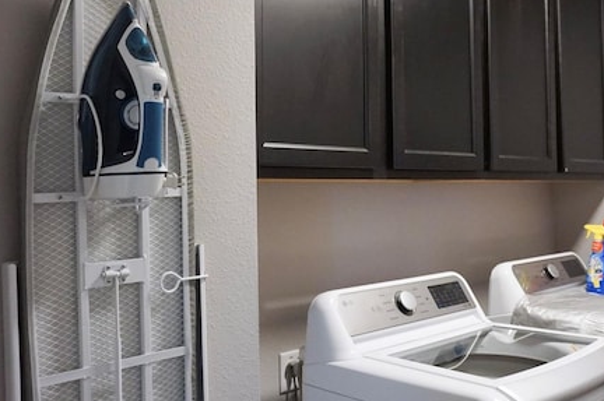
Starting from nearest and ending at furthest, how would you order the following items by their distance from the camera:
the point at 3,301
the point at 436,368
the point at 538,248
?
the point at 3,301
the point at 436,368
the point at 538,248

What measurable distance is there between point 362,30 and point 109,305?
917 millimetres

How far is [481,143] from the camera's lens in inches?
73.4

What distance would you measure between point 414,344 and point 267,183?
59 centimetres

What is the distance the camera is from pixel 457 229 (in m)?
2.35

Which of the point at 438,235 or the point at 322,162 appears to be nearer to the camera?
the point at 322,162

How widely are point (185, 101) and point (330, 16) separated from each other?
51 cm

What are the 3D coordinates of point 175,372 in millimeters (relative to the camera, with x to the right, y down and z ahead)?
(-218, 296, 1085)

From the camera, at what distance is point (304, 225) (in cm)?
184

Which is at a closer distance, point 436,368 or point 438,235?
point 436,368

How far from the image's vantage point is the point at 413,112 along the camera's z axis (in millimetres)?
1650

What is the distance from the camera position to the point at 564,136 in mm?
2229

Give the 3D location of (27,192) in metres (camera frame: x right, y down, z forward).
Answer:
(-0.40, -0.01, 0.91)

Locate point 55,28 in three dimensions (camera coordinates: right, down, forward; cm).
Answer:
(-37, -26, 94)

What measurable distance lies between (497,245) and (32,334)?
199 cm

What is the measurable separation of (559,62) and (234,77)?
1.49m

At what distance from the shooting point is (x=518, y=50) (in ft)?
6.63

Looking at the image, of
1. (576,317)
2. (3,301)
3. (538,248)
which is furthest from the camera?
(538,248)

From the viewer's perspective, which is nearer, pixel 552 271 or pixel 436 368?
pixel 436 368

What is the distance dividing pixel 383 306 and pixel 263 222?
1.35ft

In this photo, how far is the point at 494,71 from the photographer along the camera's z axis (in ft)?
6.26

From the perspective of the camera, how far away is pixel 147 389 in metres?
1.04

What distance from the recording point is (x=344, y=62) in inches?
58.9
